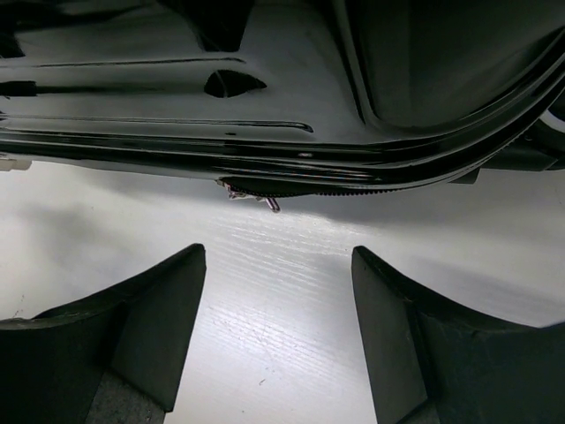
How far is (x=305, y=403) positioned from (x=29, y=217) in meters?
0.34

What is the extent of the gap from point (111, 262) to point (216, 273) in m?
0.11

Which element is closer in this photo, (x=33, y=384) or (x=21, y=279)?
(x=33, y=384)

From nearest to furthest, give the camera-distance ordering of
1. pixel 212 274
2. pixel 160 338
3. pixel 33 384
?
pixel 33 384, pixel 160 338, pixel 212 274

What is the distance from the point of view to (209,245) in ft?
0.96

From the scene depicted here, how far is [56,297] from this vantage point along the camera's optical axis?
34.5 cm

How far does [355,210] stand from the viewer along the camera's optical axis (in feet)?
0.83

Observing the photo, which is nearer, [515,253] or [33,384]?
[33,384]

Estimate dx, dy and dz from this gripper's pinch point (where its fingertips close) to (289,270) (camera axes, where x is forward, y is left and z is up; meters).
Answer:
(0.118, -0.007, -0.025)

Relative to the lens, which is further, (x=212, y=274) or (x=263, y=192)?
(x=212, y=274)

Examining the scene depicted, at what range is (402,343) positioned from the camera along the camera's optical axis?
0.265 ft

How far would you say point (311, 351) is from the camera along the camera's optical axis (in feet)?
0.84

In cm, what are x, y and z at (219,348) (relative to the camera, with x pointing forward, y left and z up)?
(28.3, 5.6, -11.0)

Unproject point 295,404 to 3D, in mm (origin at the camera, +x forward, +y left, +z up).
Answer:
(259, -6, -143)

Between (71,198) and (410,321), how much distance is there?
368 mm

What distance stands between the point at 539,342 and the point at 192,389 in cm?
30.2

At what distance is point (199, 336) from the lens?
0.29m

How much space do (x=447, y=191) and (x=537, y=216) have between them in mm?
55

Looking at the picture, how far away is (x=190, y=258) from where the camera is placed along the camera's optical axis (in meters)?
0.13

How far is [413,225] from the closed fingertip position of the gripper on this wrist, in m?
0.13

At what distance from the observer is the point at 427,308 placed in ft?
0.26

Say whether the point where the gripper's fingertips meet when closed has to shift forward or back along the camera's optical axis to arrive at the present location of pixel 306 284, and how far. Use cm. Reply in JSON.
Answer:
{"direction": "forward", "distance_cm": 11.3}

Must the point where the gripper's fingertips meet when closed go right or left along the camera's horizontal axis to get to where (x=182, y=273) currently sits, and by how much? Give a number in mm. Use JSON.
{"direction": "left", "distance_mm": 30}

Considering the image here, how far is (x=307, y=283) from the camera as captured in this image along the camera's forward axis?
262 mm

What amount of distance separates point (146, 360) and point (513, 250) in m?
0.22

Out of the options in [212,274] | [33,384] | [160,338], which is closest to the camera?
[33,384]

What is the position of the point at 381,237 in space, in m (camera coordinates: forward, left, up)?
(0.246, -0.067, -0.017)
